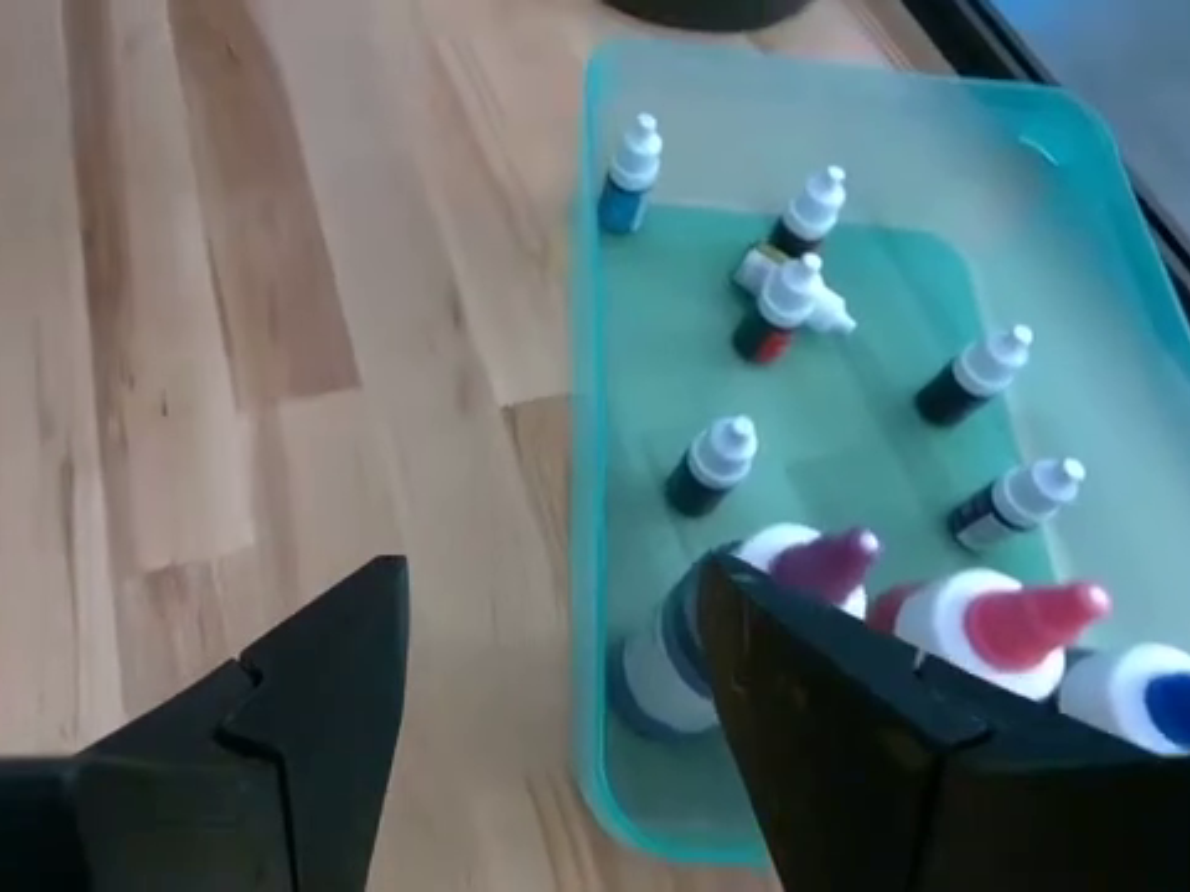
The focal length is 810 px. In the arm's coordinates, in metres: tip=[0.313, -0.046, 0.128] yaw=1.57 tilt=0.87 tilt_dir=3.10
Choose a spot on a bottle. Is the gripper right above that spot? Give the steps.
Bottle: at (1015, 504)
Where the gripper would land: (500, 754)
Offset right in the picture ≈ 0.160 m
Offset up in the picture ≈ 0.071 m
Picture right, in the arm's axes = (cos(yaw), sin(yaw)) = (cos(1.57), sin(1.57)) = (0.001, 1.000)
Picture up, in the arm's axes = (-sin(yaw), cos(yaw)) = (-1.000, 0.001)
Move = offset right * picture right + offset up * picture up = 0.160 * (0.001, 1.000) + 0.071 * (-1.000, 0.001) = (-0.071, 0.160) m
Goal = tip + move = (0.313, -0.046) + (-0.071, 0.160) = (0.242, 0.114) m
Length of the move = sqrt((-0.071)^2 + 0.160^2) = 0.175 m
Lined up (within 0.02 m)? 0.175 >= 0.02, so no
